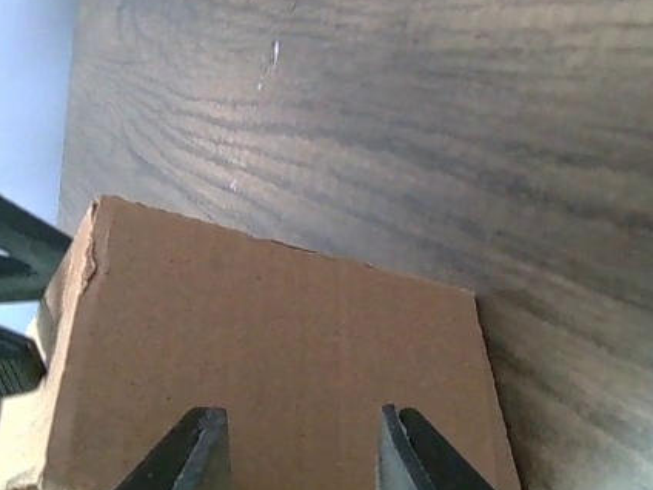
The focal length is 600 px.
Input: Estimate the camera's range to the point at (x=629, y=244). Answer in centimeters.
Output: About 11.8 centimeters
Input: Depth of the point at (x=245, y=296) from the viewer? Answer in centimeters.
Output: About 12.3 centimeters
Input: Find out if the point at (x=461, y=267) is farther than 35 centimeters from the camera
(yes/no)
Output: No
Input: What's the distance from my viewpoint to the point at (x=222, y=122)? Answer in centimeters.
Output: About 28.7 centimeters
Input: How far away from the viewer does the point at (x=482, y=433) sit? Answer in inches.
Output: About 5.4 inches
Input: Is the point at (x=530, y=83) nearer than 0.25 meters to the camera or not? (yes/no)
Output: Yes
